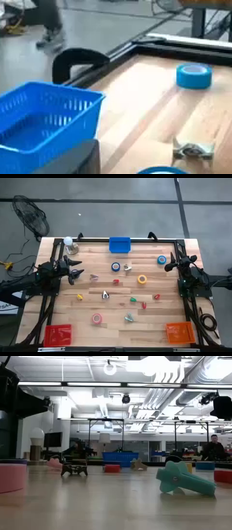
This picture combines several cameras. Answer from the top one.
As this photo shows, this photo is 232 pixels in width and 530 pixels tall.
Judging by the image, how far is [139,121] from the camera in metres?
0.52

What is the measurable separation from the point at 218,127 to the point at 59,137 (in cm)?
21.5

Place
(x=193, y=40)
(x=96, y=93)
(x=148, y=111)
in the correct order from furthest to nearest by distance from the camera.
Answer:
(x=193, y=40)
(x=148, y=111)
(x=96, y=93)

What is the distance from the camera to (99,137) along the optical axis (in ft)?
1.57

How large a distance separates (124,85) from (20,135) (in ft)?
0.69

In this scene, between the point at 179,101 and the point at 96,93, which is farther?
the point at 179,101

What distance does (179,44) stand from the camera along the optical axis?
32.47 inches

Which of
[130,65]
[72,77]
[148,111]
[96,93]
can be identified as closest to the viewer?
[96,93]

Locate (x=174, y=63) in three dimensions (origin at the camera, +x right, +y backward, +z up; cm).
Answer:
(11.8, -75.9, 4.7)

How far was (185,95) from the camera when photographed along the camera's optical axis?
60.3 cm

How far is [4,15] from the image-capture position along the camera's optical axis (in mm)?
3704

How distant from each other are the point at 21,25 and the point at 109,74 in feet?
10.69

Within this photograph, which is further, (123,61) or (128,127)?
(123,61)

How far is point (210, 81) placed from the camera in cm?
64.0

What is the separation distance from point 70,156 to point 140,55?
72.4 cm

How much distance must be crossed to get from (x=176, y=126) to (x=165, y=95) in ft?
0.36

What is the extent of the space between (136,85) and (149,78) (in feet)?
0.14

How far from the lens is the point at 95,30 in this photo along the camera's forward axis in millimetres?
3408

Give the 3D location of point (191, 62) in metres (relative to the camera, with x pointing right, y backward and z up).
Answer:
(0.156, -0.782, 0.051)

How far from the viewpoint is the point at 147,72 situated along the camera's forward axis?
2.310 ft

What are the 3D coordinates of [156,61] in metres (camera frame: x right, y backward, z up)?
(0.084, -0.775, 0.052)

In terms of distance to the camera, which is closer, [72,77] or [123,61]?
[72,77]

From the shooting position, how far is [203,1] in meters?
0.99
